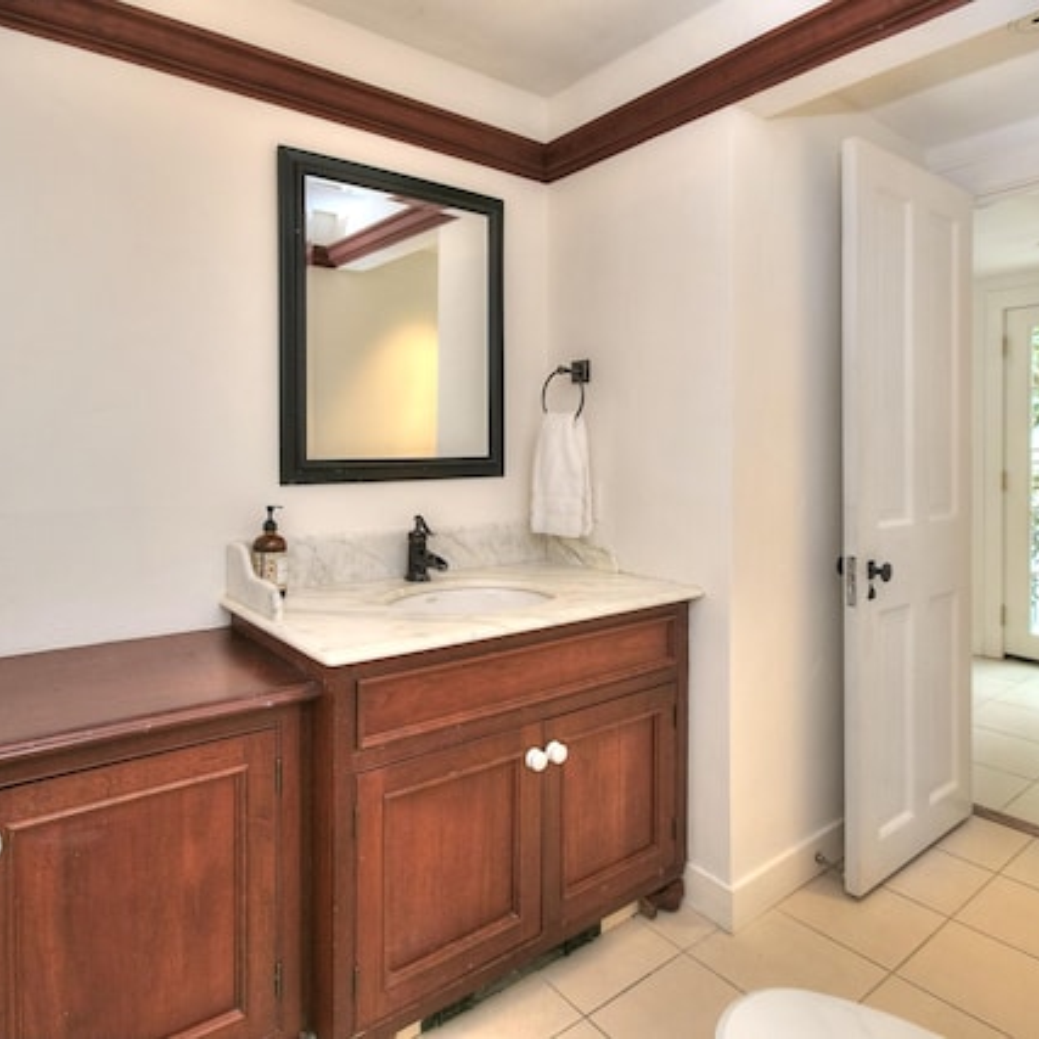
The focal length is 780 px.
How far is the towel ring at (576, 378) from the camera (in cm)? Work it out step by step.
Edges: (575, 359), (576, 418)
True span ≈ 18.3 cm
Span in pixels = √((576 − 575)² + (418 − 359)²) = 59 px
Depth = focal length × true span ÷ span in pixels = 780 × 18.3 ÷ 59 = 241.9 cm
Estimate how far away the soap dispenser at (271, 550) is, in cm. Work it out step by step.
Edges: (273, 504), (271, 584)
True span ≈ 19.3 cm
Span in pixels = √((273 − 271)² + (584 − 504)²) = 80 px
Depth = focal length × true span ÷ span in pixels = 780 × 19.3 ÷ 80 = 188.2 cm
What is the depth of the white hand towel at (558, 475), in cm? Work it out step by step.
Edges: (563, 412), (563, 539)
True span ≈ 38.2 cm
Span in pixels = 539 − 412 = 127 px
Depth = focal length × true span ÷ span in pixels = 780 × 38.2 ÷ 127 = 234.6 cm
